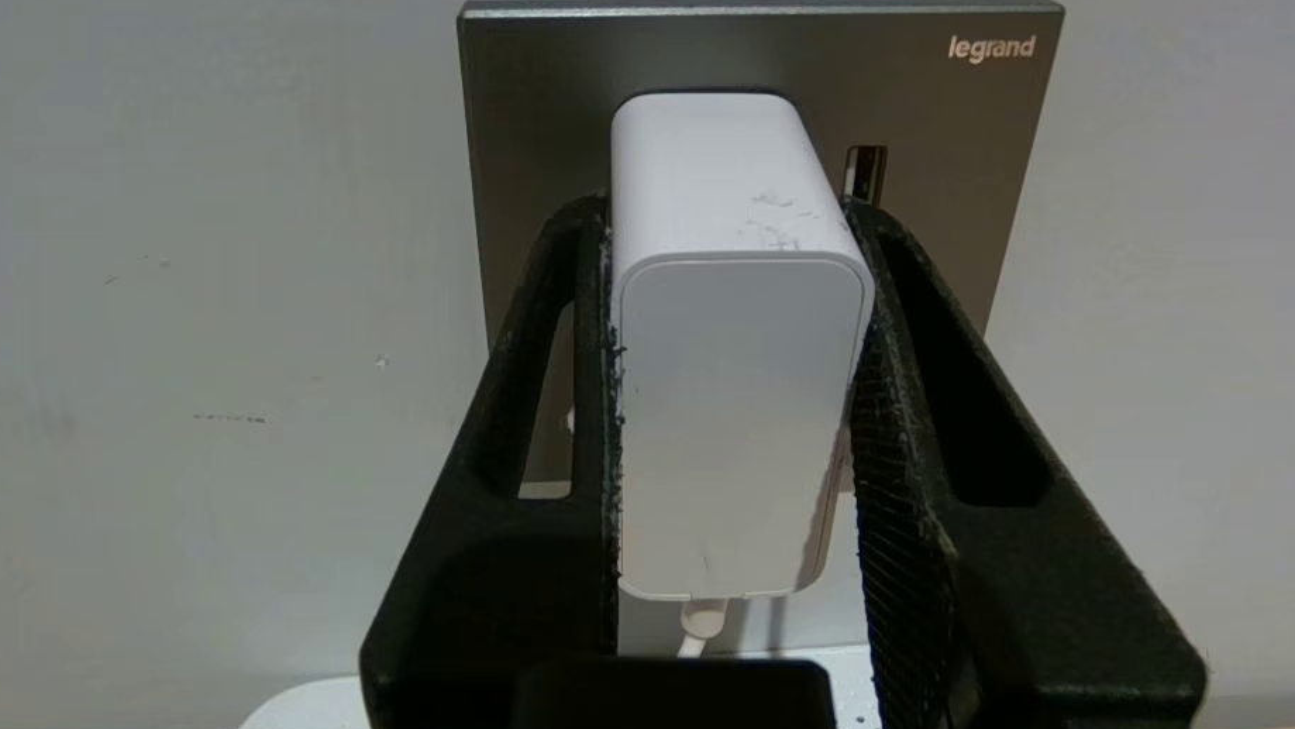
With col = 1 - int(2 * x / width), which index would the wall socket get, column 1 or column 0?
column 0
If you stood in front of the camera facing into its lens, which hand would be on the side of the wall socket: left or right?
left
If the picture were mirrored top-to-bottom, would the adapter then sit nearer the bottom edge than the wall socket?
no
